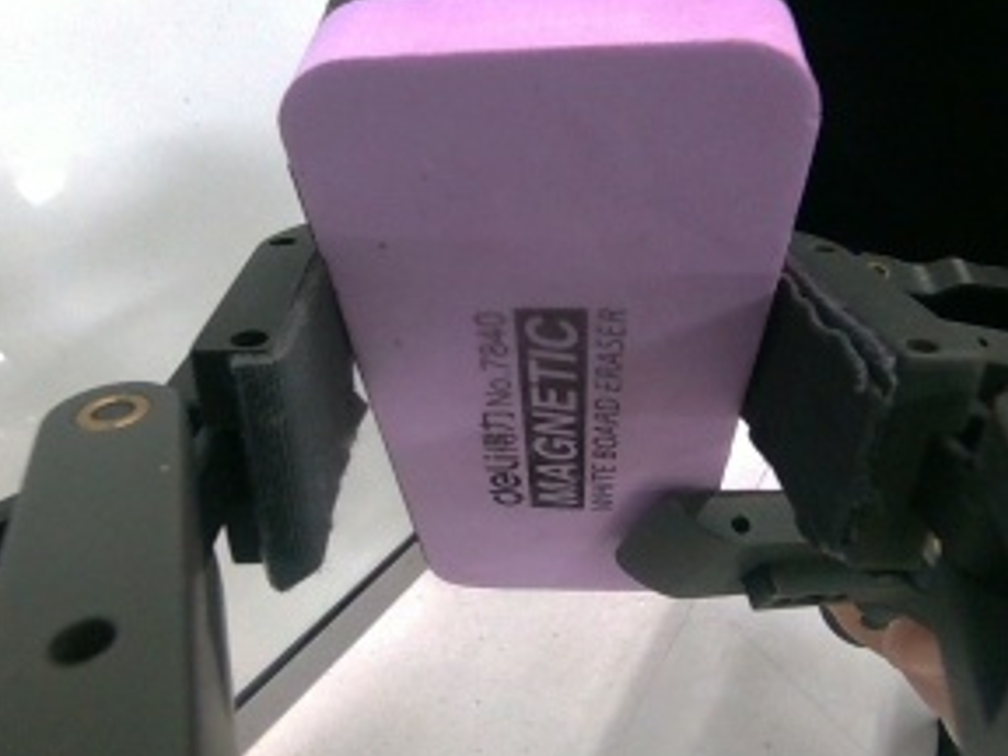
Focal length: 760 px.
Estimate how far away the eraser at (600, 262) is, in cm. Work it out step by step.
True span ≈ 5.5 cm
Opposite edges: (327, 262), (782, 262)
Apparent span = 782 - 327 = 455 px
Depth = focal length · true span / apparent span = 760 · 5.5 / 455 = 9.2 cm
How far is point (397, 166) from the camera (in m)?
0.084
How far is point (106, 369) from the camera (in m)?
0.250
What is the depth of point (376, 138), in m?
0.082
